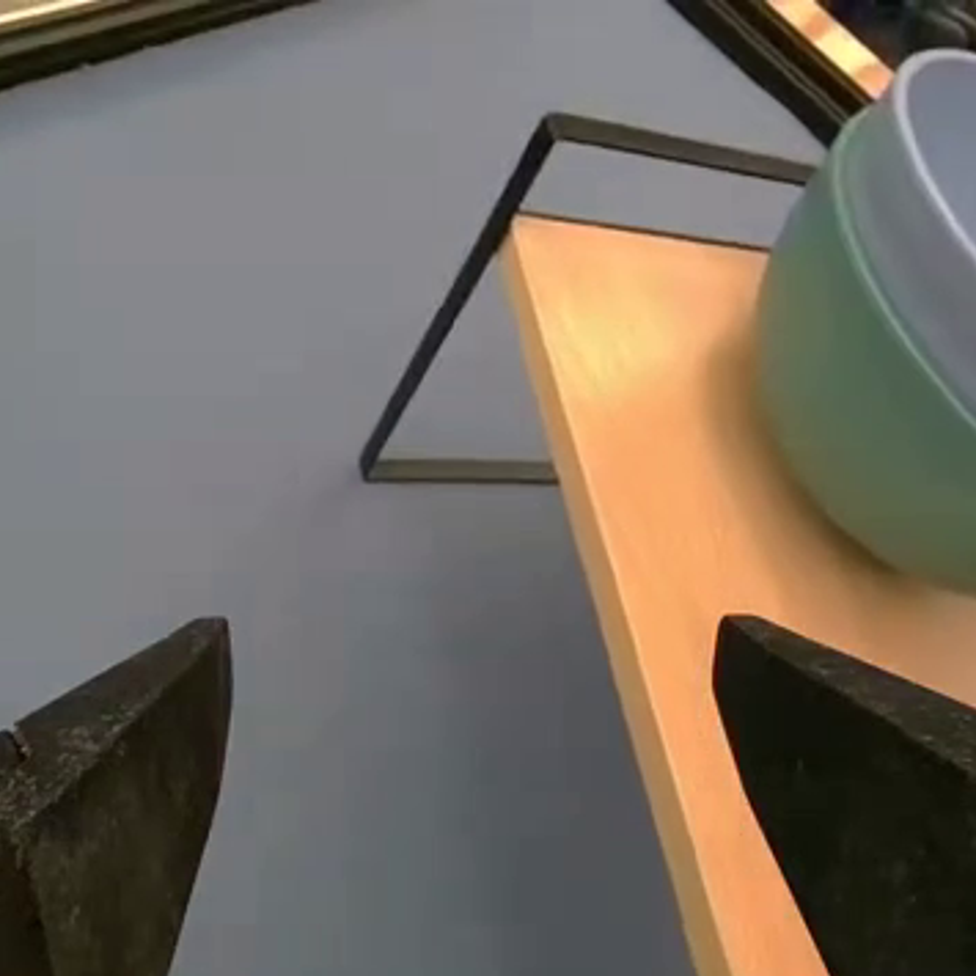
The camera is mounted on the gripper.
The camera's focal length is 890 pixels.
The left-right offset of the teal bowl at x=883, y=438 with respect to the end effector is 10.2 centimeters to the right.
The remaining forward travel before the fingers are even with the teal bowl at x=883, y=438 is 10.2 centimeters.
